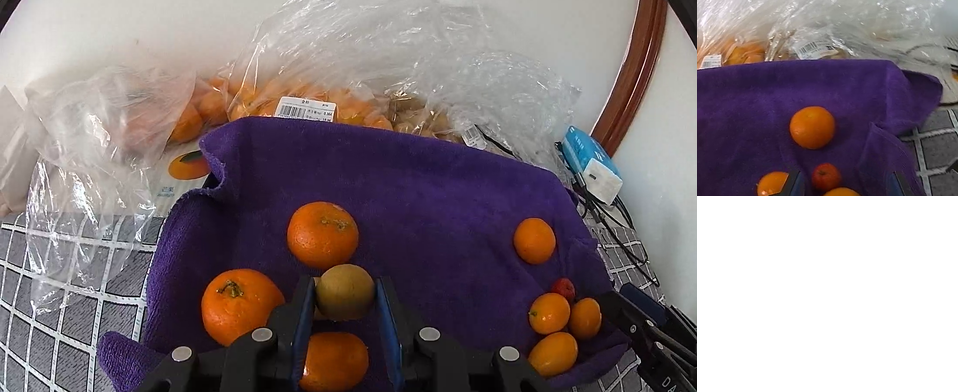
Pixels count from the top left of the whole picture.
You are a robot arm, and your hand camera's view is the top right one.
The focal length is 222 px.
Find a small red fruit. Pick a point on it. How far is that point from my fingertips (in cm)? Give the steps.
Where the fingertips would meet: at (848, 181), depth ≈ 12.9 cm
Small red fruit: at (826, 176), depth ≈ 16.0 cm
Ahead = object depth - fingertip depth = 16.0 - 12.9 = 3.1 cm
Right of the fingertips ≈ -1.6 cm
Down from the fingertips ≈ 0.5 cm
Straight-line distance = √(ahead² + right² + down²) = √(3.1² + (-1.6)² + 0.5²) = 3.5 cm
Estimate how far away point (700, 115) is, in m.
0.247
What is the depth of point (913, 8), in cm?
27.8
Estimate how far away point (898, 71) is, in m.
0.223
